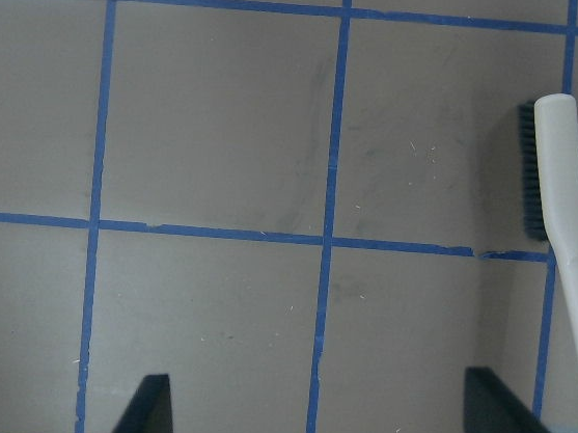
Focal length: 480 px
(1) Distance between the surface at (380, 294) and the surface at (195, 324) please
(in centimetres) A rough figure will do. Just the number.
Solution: 19
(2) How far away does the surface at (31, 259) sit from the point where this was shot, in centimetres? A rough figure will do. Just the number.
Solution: 49
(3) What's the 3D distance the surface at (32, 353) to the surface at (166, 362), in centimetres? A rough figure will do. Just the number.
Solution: 14
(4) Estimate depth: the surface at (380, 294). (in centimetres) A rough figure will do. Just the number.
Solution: 51
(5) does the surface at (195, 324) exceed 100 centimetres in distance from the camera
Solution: No
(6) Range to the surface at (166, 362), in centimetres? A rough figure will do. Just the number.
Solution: 50
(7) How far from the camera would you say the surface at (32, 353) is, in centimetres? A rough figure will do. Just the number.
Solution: 50
